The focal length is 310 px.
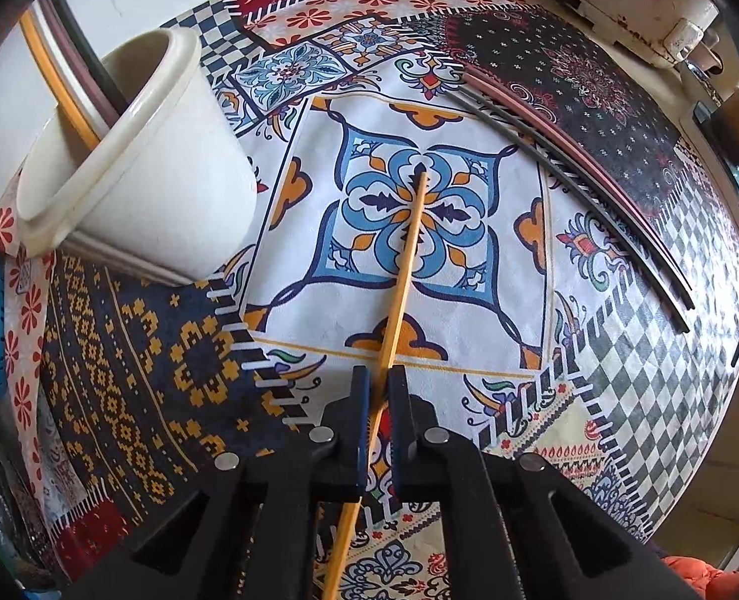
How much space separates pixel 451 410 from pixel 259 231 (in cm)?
12.2

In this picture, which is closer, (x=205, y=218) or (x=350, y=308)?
(x=205, y=218)

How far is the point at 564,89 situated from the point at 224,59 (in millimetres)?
273

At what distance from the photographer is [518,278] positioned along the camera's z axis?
136mm

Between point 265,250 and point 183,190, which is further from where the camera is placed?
point 265,250

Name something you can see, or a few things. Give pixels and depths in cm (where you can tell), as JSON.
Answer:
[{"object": "patterned cloth", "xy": [431, 127], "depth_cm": 15.2}, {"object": "dark chopstick", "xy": [91, 64]}, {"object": "yellow chopstick", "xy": [406, 262], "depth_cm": 13.6}, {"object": "cream cup", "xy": [145, 186], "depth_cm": 6.6}]

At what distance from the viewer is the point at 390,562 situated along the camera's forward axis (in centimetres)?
11.1

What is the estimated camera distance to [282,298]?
0.439ft

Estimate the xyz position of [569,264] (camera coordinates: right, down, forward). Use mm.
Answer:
(106, -19, 138)

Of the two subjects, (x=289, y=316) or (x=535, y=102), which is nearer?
(x=289, y=316)

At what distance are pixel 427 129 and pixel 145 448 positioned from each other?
236 millimetres

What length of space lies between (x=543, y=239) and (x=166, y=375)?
0.21 m

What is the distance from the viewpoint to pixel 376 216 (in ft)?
0.47

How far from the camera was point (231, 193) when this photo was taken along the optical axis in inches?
4.41

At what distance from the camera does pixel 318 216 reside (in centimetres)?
14.1

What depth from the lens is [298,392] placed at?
127 mm

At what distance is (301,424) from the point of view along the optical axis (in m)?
0.12

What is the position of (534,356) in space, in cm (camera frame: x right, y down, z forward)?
(7.9, 2.7, 13.0)
